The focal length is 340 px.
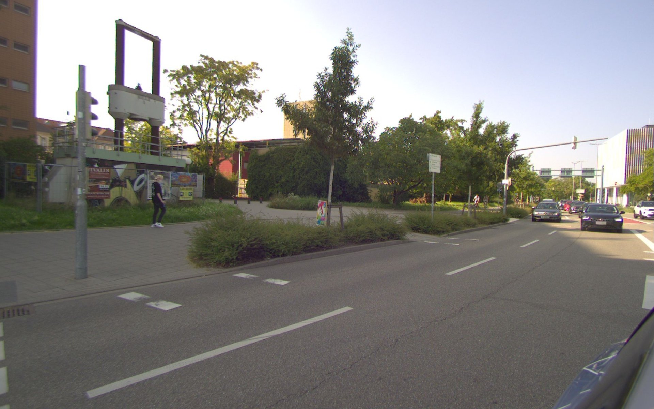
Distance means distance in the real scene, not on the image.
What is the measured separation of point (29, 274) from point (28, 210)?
8.36 metres

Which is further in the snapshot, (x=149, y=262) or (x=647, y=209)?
(x=647, y=209)

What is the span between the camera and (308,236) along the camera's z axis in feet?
27.4

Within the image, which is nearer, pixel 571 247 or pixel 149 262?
pixel 149 262

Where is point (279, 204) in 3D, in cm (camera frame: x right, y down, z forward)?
(-305, 26, 2411)

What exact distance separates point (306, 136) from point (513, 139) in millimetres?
80703

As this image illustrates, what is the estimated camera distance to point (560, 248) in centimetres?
1052

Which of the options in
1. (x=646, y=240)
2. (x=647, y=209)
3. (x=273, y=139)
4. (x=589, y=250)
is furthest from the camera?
(x=273, y=139)

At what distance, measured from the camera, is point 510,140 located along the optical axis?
73.7 m

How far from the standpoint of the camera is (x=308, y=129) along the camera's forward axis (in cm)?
935

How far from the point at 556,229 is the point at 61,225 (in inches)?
848

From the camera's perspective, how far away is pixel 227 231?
685 cm

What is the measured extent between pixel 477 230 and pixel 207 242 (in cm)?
1353

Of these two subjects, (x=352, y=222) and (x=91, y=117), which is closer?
(x=91, y=117)

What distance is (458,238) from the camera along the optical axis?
41.9 feet

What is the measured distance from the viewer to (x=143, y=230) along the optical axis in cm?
1074

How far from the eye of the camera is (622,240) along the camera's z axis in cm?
1283

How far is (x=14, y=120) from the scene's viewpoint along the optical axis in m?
32.9

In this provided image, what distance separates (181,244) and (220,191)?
115ft

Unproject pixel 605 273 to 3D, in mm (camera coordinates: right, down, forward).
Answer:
(5815, 1435, 6942)

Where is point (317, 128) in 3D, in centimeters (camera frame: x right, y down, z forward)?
(-14, -186, 901)

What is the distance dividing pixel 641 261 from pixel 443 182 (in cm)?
1892

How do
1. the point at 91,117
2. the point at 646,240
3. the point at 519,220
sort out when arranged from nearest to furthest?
the point at 91,117 < the point at 646,240 < the point at 519,220
